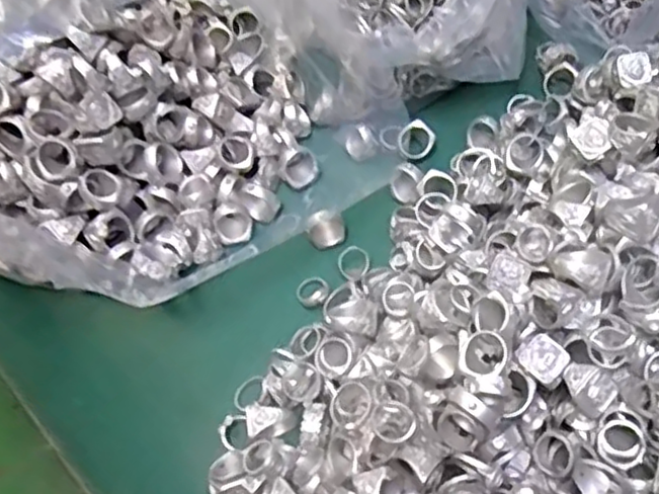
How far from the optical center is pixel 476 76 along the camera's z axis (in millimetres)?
498

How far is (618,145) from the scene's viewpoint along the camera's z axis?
374mm

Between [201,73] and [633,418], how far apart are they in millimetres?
370

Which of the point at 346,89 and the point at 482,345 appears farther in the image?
the point at 346,89

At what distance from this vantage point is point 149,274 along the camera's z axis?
17.17 inches

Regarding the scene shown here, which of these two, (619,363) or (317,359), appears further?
(317,359)

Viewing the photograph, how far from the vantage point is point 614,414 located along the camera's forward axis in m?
0.313

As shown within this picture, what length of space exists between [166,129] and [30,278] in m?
0.129

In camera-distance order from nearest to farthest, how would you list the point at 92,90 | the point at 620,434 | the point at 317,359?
the point at 620,434 < the point at 317,359 < the point at 92,90

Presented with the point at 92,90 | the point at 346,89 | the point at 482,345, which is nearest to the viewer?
the point at 482,345

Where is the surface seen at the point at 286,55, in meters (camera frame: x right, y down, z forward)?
(-0.031, -0.145, 0.542)

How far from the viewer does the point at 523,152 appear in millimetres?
463

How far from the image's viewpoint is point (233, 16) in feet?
1.854

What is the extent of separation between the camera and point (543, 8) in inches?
21.85

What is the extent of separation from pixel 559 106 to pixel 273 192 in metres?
0.214

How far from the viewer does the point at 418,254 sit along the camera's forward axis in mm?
427

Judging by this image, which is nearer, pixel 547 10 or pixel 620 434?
pixel 620 434

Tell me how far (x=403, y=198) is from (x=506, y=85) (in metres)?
0.133

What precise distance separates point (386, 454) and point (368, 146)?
230 mm

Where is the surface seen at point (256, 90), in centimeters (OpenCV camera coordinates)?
(-5.3, -11.6, 53.4)

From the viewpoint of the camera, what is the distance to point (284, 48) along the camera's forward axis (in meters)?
0.543

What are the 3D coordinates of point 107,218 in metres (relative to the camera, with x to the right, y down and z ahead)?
(-0.138, -0.018, 0.460)

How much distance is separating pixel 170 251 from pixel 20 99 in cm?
13.4
